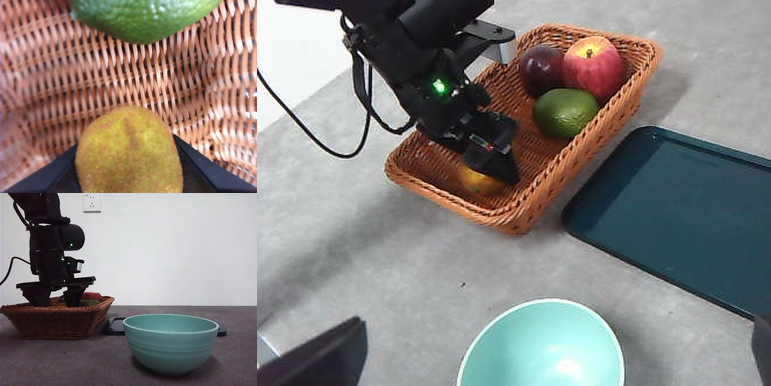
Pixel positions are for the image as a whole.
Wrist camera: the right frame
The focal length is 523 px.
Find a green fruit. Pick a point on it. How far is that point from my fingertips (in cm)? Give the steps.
Where the fingertips would meet: pixel (563, 332), depth ≈ 12.3 cm
Green fruit: pixel (565, 112), depth ≈ 54.9 cm
Forward = object depth - fingertip depth = 54.9 - 12.3 = 42.6 cm
Right of the fingertips ≈ 0.6 cm
Down from the fingertips ≈ -12.7 cm
Straight-line distance = sqrt(forward^2 + right^2 + down^2) = sqrt(42.6^2 + 0.6^2 + (-12.7)^2) = 44.5 cm
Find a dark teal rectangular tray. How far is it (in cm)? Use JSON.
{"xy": [736, 229], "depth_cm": 46.6}
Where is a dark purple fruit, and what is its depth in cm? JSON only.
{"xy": [542, 70], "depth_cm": 59.9}
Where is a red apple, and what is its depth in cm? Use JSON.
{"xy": [592, 65], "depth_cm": 56.1}
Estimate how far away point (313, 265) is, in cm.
57.1
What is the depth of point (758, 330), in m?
0.120
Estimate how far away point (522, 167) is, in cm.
58.0
